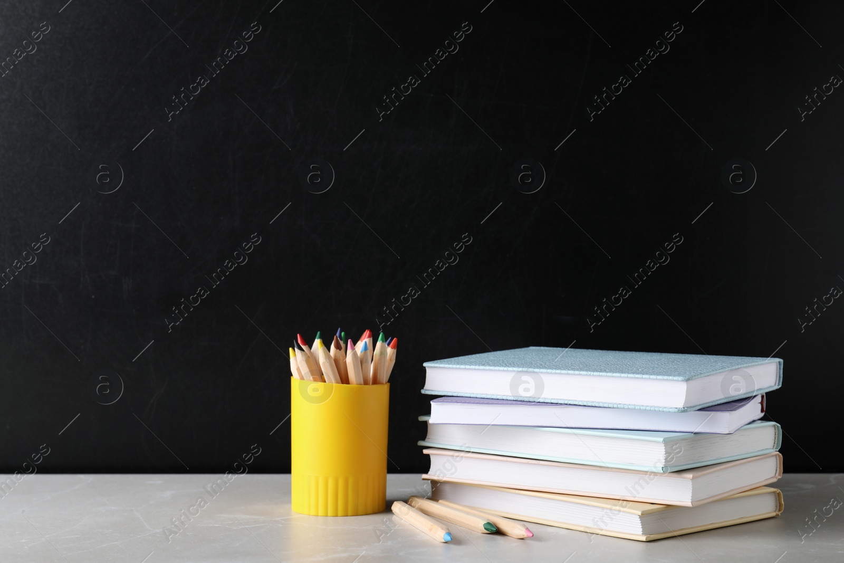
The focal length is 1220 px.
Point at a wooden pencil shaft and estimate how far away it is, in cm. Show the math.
Position in the image: (494, 519)
Edges: (440, 499), (527, 535)
Size in the image = sqrt((527 - 440)**2 + (535 - 499)**2) = 94 px
True size ~ 6.4 cm
Distance from the camera = focal length * true size / size in the image = 1220 * 6.4 / 94 = 83.1 cm
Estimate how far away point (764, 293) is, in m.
1.032
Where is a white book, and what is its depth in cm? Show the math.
Position in the image: (608, 444)
Edges: (421, 441), (778, 447)
Size in the image = sqrt((778 - 421)**2 + (447 - 441)**2) = 357 px
True size ~ 24.7 cm
Distance from the camera = focal length * true size / size in the image = 1220 * 24.7 / 357 = 84.4 cm
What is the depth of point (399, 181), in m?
1.027
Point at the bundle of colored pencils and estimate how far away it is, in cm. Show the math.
Position in the image: (344, 361)
Edges: (290, 360), (395, 359)
Size in the image = sqrt((395 - 290)**2 + (360 - 359)**2) = 105 px
True size ~ 7.6 cm
Distance from the camera = focal length * true size / size in the image = 1220 * 7.6 / 105 = 88.3 cm
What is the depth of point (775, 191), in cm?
103.1
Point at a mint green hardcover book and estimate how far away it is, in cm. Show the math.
Position in the image: (604, 377)
Edges: (427, 374), (782, 379)
Size in the image = sqrt((782 - 427)**2 + (379 - 374)**2) = 355 px
True size ~ 25.0 cm
Distance from the camera = focal length * true size / size in the image = 1220 * 25.0 / 355 = 85.9 cm
